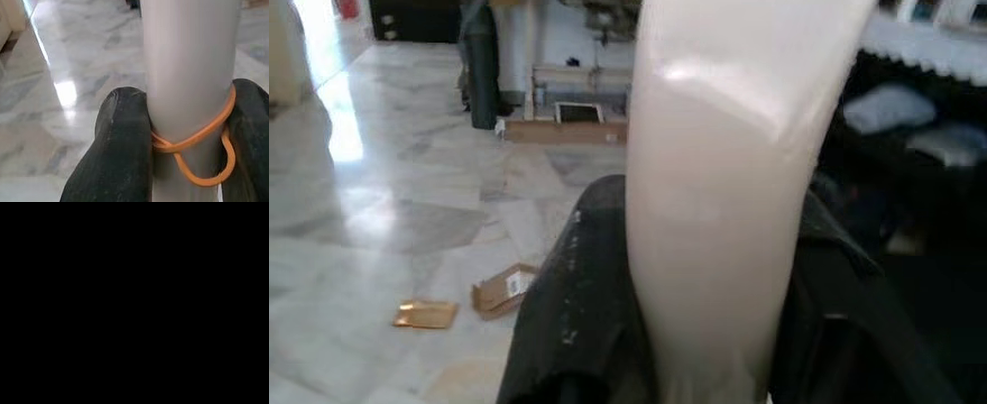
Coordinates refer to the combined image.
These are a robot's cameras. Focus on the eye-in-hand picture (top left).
Operator: Under 3 centimetres from the camera, the broom handle at pixel 189,125? (Y/N)
Robot: N
Operator: distance camera the spot at 169,14
Give it in centimetres.
Robot: 6.3
Operator: Estimate the distance between the camera and the spot at 187,80. Give it in centimetres.
Robot: 6.9
Operator: Distance of the spot at 112,102 from the lens? Give it in centimetres.
Robot: 8.3
Operator: I'd like the distance from the camera to the spot at 150,84. Give it in centimetres.
Robot: 7.5
Operator: Tell me how far it is between the spot at 112,102 and the spot at 150,84. Give it in centimetres.
Robot: 1.2
